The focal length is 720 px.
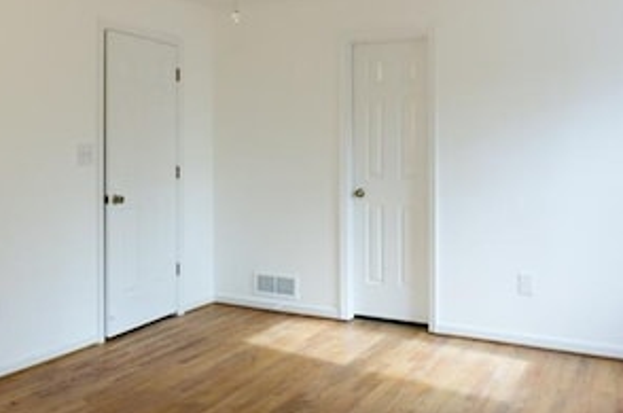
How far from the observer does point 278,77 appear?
552 centimetres

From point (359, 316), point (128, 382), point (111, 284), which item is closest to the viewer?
point (128, 382)

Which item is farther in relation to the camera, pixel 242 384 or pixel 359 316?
pixel 359 316

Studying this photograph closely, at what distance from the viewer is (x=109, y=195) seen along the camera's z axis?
4592 mm

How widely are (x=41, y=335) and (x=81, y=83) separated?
1.54 m

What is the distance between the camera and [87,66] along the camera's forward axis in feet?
14.2

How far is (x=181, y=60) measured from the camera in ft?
17.3

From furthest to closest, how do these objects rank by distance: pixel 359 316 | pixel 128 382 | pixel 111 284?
pixel 359 316 → pixel 111 284 → pixel 128 382

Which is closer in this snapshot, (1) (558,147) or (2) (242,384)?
(2) (242,384)

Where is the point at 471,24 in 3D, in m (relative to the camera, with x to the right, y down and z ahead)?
(1.02, -1.20, 4.91)

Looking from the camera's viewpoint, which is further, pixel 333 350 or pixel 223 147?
pixel 223 147

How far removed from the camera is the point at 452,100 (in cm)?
499

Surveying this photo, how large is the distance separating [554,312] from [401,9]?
2.18 meters

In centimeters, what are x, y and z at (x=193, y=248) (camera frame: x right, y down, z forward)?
(-92, 33, 560)

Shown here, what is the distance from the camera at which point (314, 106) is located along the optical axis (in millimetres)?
5428

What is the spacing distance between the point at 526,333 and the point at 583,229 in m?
0.75

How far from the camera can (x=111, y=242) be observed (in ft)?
15.3

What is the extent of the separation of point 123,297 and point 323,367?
1.42m

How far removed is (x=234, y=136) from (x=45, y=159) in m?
1.91

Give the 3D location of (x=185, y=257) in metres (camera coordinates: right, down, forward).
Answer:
(-0.97, 0.38, 5.48)

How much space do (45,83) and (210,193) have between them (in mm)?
1996

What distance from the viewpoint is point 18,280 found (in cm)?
394

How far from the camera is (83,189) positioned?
439cm
